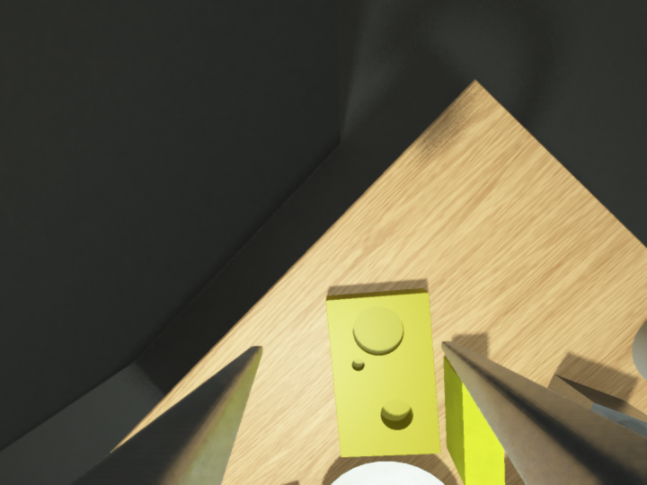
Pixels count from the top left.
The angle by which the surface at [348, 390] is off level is 0 deg.
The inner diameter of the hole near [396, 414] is 36 mm.
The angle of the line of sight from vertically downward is 5 deg.
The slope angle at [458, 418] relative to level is 90 deg.
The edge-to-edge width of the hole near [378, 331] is 55 mm.
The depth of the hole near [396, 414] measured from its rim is 15 mm.
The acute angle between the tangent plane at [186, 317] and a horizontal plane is 0 deg.
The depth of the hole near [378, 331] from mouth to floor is 6 mm.
